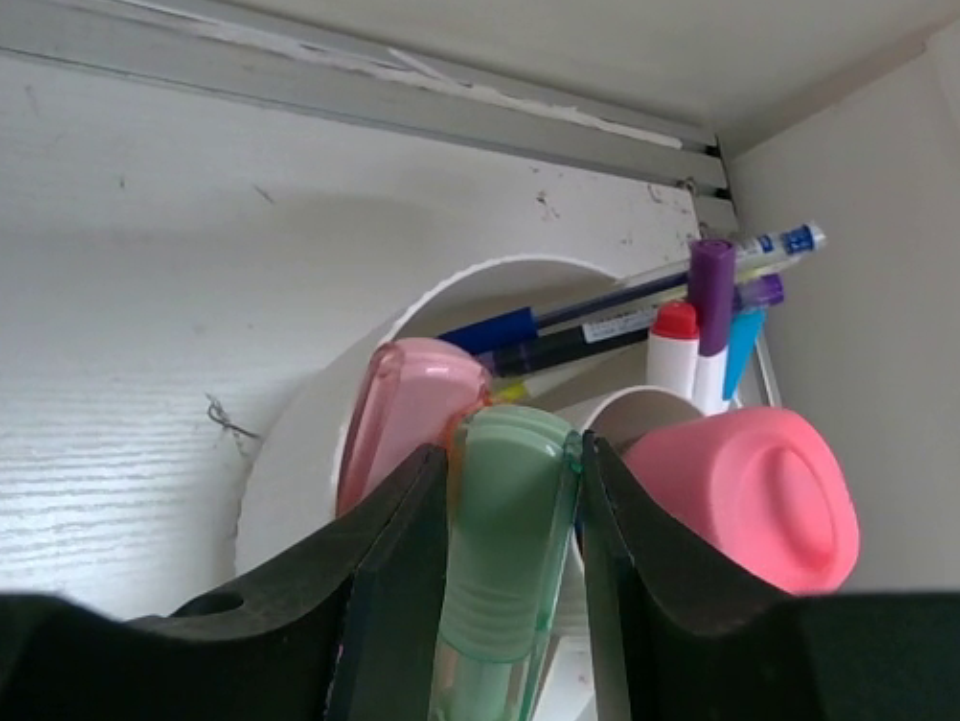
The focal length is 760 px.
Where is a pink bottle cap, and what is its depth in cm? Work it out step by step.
Location: (750, 476)
Opposite edges: (680, 423), (857, 556)
Apparent size = √((857 − 680)² + (556 − 423)²) = 221 px
True size ≈ 4.3 cm
Distance from the camera = focal length × true size / apparent size = 760 × 4.3 / 221 = 14.8 cm
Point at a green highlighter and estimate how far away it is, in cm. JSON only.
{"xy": [514, 459], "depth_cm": 15.0}
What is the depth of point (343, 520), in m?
0.102
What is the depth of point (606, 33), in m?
0.356
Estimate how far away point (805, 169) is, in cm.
45.4
